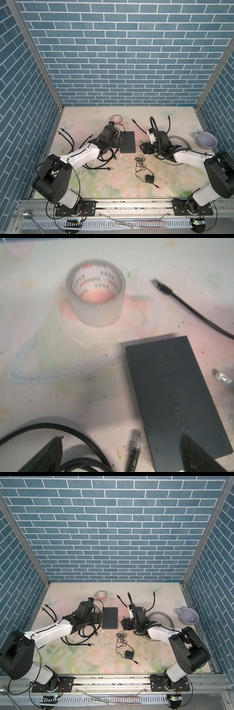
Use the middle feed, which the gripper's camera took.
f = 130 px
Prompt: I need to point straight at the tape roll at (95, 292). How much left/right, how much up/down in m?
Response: 0.045 metres left and 0.091 metres up, roughly.

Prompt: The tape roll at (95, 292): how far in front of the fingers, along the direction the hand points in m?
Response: The tape roll at (95, 292) is 0.231 metres ahead.

